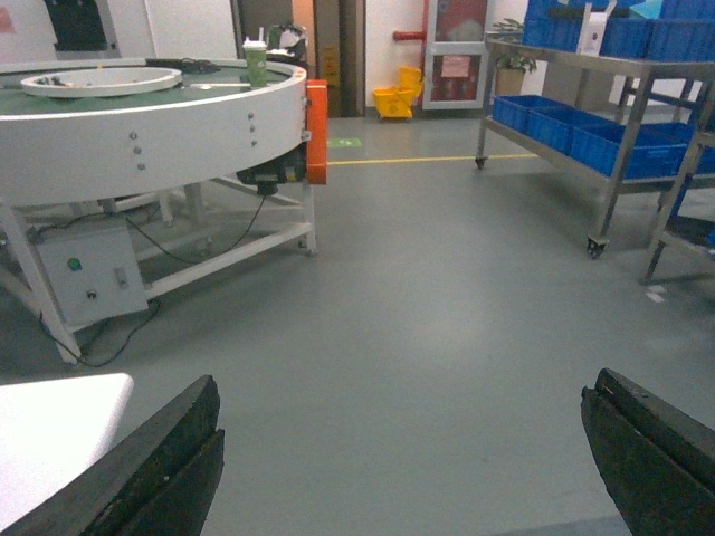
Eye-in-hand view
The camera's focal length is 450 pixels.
Input: What's the distance to pixel (118,302) from the camera position? (in feet)
Output: approximately 5.1 feet
Input: Checking: how far is pixel (604,419) from pixel (187,442)? (in feet)
Output: approximately 0.3 feet
Input: Looking at this photo, would you say pixel (114,310) is nearer to the camera than pixel (169,78)? (yes/no)
Output: yes
Input: In three-dimensional space, how far apart are pixel (118,302) and pixel (169,78)? (in feet)
Output: approximately 3.2 feet
Input: Checking: how far is pixel (617,436) from my camera right now? (in feet)
Output: approximately 0.3 feet
Input: What's the camera's distance to pixel (187,442)? (in feet)
Output: approximately 0.3 feet
